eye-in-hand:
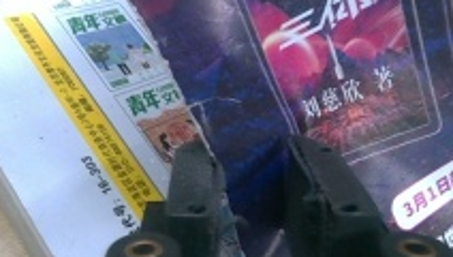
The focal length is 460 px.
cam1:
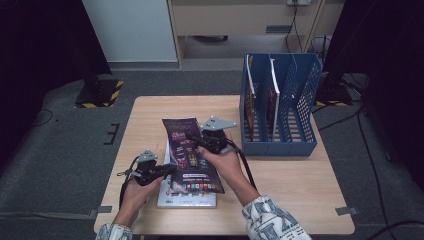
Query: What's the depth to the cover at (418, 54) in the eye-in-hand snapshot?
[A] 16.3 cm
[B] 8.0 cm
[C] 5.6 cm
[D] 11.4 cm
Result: D
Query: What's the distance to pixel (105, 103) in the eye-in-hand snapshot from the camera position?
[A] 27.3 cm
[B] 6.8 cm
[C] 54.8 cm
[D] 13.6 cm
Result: D
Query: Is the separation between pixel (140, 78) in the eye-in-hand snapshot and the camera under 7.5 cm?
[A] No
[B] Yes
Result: A
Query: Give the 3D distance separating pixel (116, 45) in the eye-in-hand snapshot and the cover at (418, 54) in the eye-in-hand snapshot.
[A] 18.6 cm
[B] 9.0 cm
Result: B
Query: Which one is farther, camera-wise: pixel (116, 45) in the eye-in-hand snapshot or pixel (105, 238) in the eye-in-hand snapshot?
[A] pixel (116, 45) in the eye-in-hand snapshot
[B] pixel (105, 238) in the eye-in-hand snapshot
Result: A
